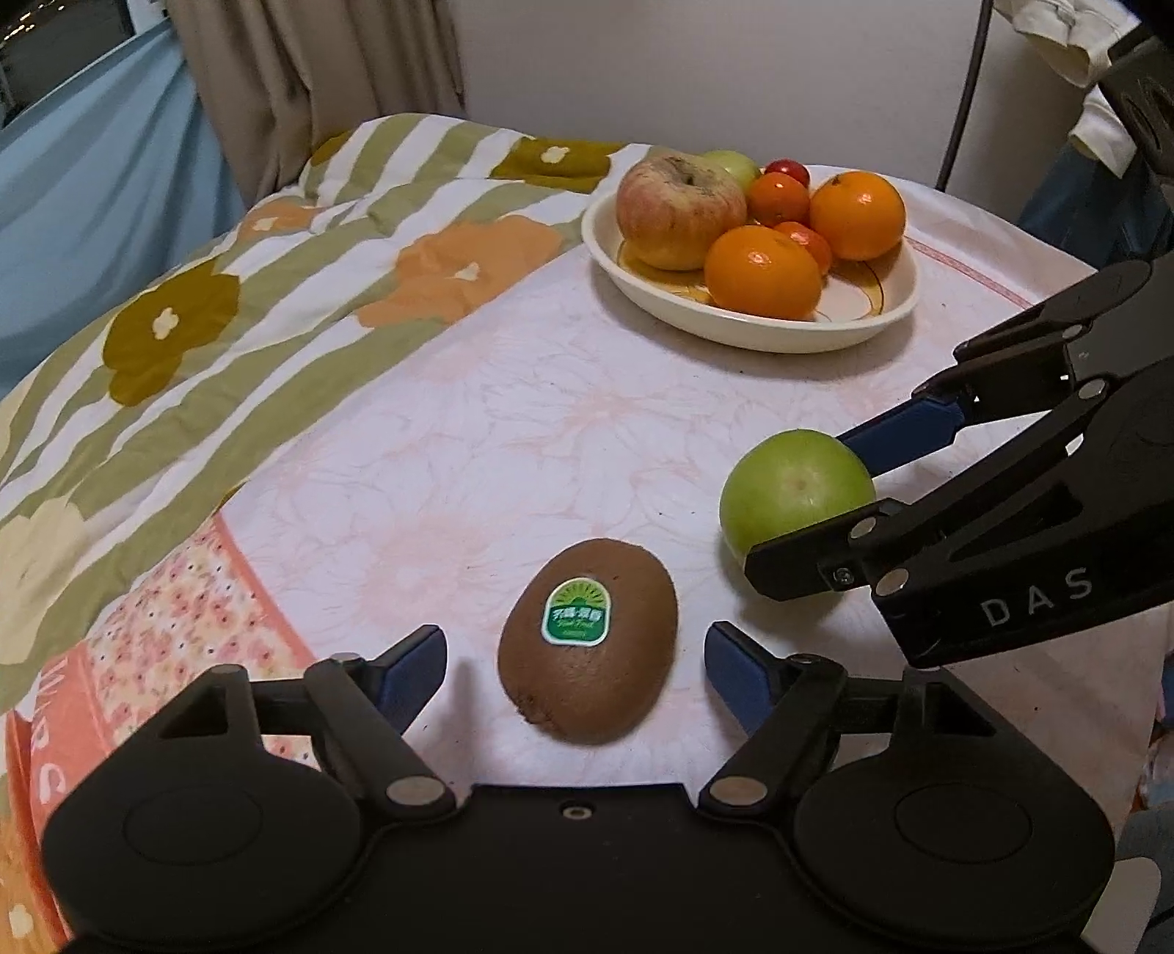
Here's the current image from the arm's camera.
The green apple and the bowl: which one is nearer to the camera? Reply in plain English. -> the green apple
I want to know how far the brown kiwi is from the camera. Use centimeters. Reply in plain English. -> It's 14.0 cm away.
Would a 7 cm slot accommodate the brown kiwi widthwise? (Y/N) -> Y
